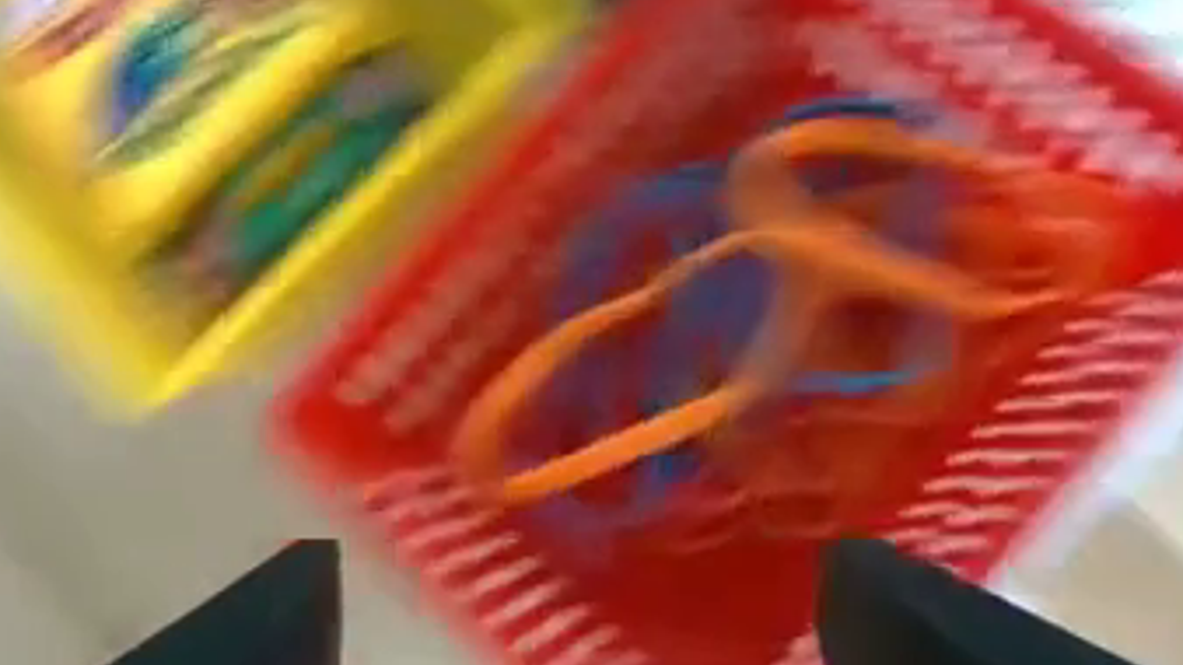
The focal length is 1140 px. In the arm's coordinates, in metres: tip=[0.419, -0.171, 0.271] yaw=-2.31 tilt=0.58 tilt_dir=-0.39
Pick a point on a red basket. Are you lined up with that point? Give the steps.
Red basket: at (1069, 71)
Going straight down, the gripper lands at: (684, 608)
Error right in the image ≈ 0.072 m
Error up in the image ≈ 0.094 m
Image right, in the arm's axes = (cos(yaw), sin(yaw)) = (cos(-2.31), sin(-2.31)) = (-0.674, -0.739)
Image up, in the arm's axes = (-sin(yaw), cos(yaw)) = (0.739, -0.674)
Move = error right × image right + error up × image up = 0.072 × (-0.674, -0.739) + 0.094 × (0.739, -0.674) = (0.021, -0.117) m
New position = tip + move = (0.419, -0.171) + (0.021, -0.117) = (0.440, -0.288) m
Distance to move = √(0.021² + (-0.117)²) = 0.119 m
Lined up (within 0.02 m)? 0.119 ≥ 0.02, so no
